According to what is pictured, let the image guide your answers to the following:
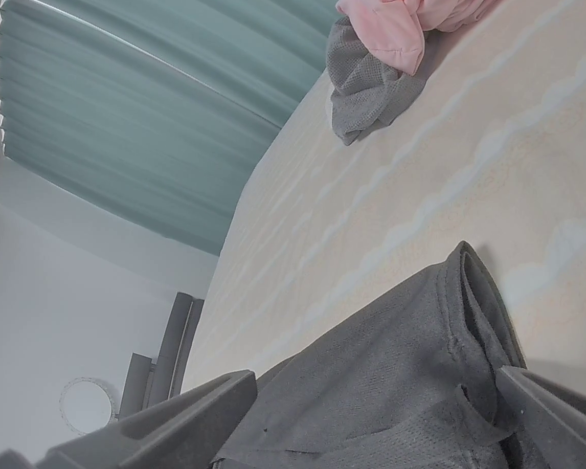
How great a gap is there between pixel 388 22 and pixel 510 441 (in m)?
0.32

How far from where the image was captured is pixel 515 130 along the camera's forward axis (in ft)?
0.36

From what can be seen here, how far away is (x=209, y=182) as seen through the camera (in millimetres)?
2110

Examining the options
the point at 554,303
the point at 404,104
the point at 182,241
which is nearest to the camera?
the point at 554,303

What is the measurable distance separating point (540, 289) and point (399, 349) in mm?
74

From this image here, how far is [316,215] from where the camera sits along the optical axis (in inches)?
13.11

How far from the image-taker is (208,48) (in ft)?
4.38

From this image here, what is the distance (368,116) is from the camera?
260mm

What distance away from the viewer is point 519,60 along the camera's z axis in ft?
0.40

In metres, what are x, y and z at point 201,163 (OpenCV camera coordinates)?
(-0.690, -0.515, 1.978)

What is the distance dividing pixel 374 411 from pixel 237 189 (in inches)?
83.29

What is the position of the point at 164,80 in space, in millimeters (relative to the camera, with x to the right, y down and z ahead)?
(-836, -927, 1507)

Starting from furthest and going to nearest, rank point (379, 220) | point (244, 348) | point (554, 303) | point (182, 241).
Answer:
point (182, 241) → point (244, 348) → point (379, 220) → point (554, 303)

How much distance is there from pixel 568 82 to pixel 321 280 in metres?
0.25

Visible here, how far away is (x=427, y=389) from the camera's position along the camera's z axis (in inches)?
3.75

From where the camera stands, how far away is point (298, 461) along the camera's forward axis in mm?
151

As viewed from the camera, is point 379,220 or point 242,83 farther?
point 242,83

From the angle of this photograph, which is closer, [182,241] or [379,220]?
[379,220]

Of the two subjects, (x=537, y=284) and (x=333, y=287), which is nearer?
(x=537, y=284)

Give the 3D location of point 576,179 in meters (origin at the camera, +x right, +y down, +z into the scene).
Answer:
(0.120, -0.027, 0.071)

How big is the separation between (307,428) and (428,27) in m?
0.37

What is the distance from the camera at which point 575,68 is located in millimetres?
79

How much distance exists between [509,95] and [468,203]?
0.08m
